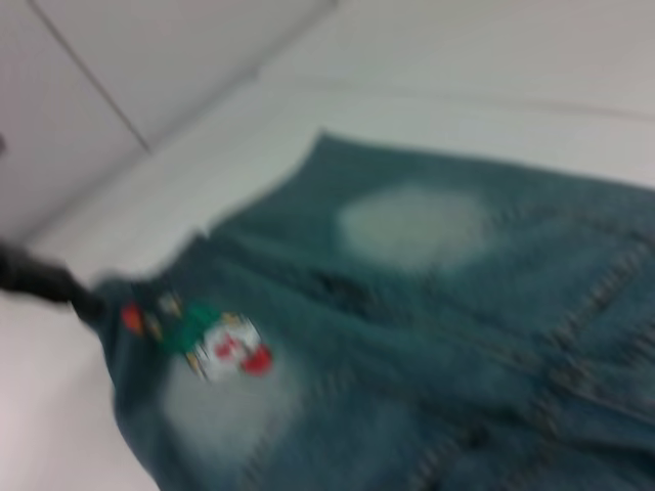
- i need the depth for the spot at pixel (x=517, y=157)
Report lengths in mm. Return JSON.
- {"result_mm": 510}
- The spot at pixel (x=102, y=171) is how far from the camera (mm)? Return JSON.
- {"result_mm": 904}
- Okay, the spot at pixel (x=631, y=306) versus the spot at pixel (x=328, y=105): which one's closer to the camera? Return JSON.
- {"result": "spot at pixel (x=631, y=306)"}
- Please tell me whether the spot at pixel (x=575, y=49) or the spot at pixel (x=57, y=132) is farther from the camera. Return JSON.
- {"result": "spot at pixel (x=57, y=132)"}
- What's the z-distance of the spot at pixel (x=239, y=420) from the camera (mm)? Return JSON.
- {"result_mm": 438}
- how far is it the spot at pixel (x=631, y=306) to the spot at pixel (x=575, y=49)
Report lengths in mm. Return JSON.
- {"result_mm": 317}
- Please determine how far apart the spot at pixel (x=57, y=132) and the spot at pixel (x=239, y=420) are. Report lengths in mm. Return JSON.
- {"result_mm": 586}
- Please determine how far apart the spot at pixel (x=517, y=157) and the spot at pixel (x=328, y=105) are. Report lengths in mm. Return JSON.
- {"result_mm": 299}
